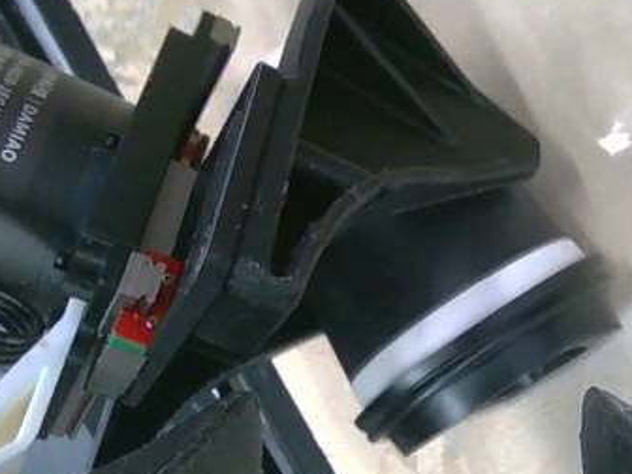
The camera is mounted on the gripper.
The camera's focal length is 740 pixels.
Q1. The spot at (616,138) vs the spot at (294,247): is the first one farther from the camera?
A1. Yes.

Q2. I need to know which of the spot at (115,164) and the spot at (243,189) is farther from the camera.
A2. The spot at (115,164).

Q3. I need to know: is the spot at (17,61) nearer the camera than the spot at (93,232) is?
A3. No.

Q4. Estimate the distance between the camera and the spot at (198,177).
A4. 17.2 centimeters.

